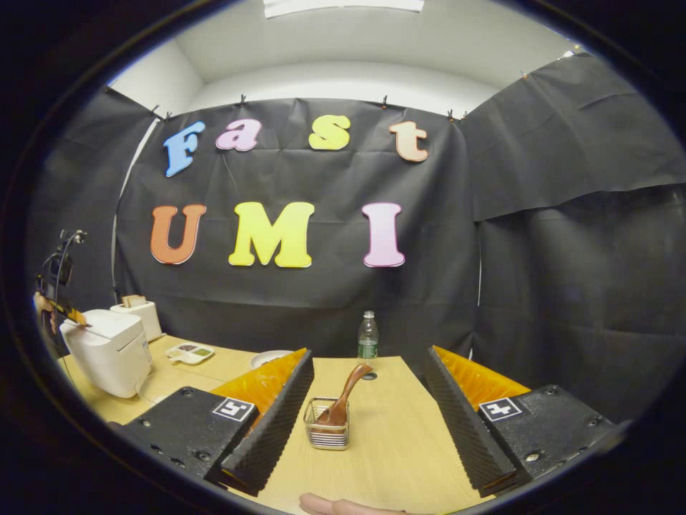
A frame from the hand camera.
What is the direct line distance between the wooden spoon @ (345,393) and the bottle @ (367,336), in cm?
Estimated: 31.7 cm.
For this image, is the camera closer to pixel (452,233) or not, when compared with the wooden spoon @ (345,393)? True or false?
false
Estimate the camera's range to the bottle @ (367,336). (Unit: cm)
65.4 cm.
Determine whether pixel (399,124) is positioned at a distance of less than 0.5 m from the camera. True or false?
false
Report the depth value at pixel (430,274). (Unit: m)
That's 0.938 m.
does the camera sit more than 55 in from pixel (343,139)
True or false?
false
